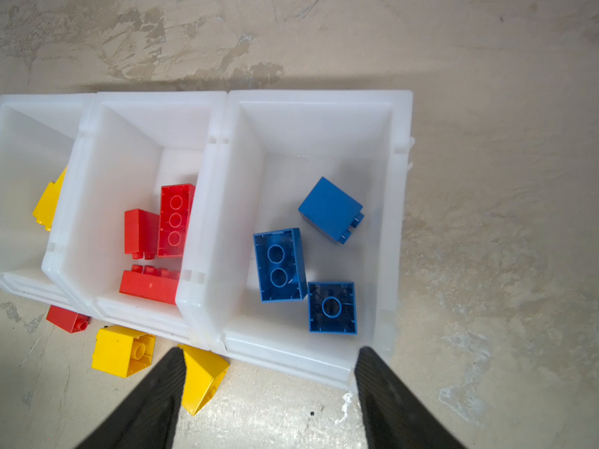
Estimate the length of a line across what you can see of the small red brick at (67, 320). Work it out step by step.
Physical span ≈ 4.3 cm
Endpoints: (47, 314), (86, 327)
Span in pixels = √((86 − 47)² + (327 − 314)²) = 41 px
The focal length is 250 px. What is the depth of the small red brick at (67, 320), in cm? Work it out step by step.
Depth = focal length × physical span / span in pixels = 250 × 4.3 / 41 = 26.2 cm
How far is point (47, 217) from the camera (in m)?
0.269
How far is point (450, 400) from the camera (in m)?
0.185
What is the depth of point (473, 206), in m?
0.202
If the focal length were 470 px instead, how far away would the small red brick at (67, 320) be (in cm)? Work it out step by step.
Depth = focal length × physical span / span in pixels = 470 × 4.3 / 41 = 49.3 cm
